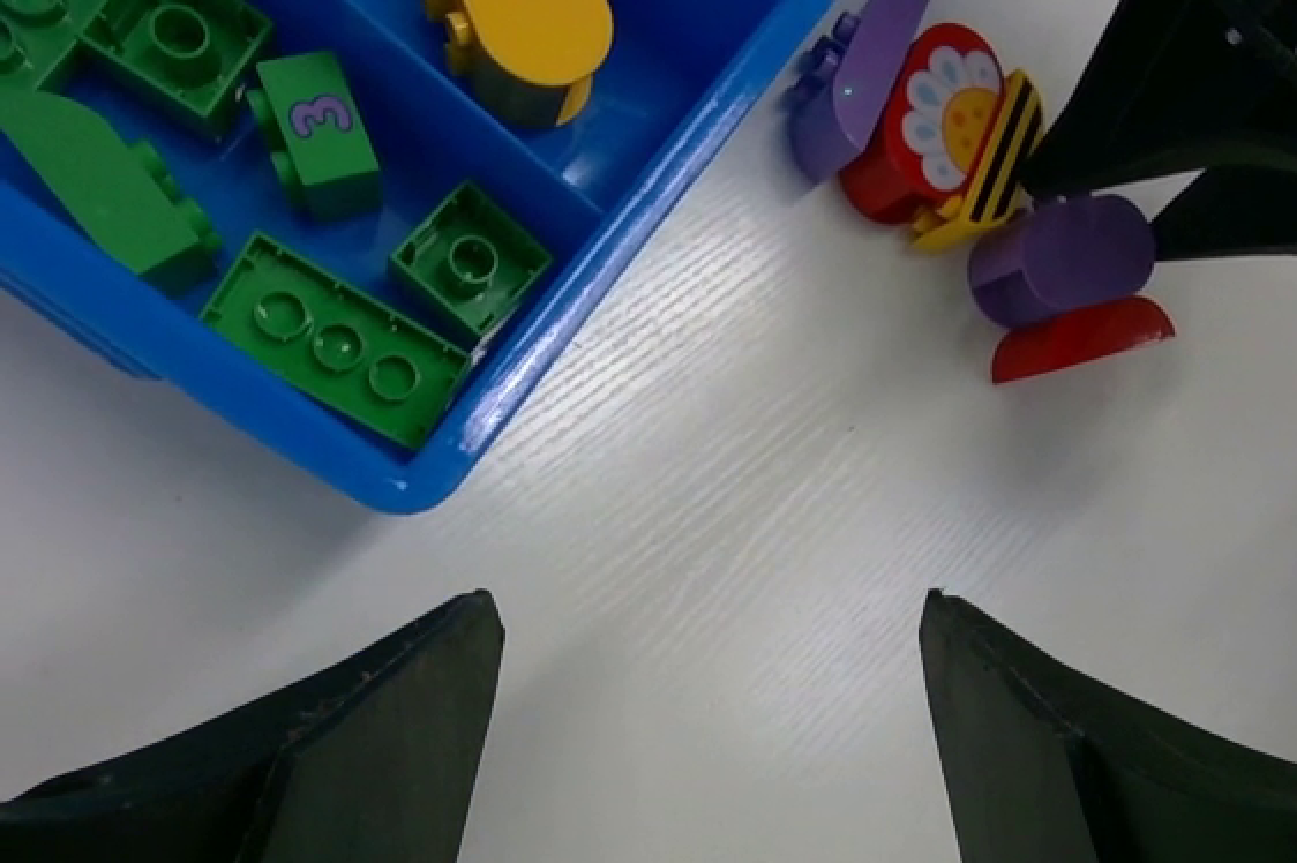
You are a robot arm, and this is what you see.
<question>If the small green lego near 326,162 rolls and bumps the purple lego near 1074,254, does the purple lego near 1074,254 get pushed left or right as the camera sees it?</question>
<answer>right</answer>
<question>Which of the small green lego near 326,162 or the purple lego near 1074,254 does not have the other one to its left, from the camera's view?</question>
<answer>the small green lego</answer>
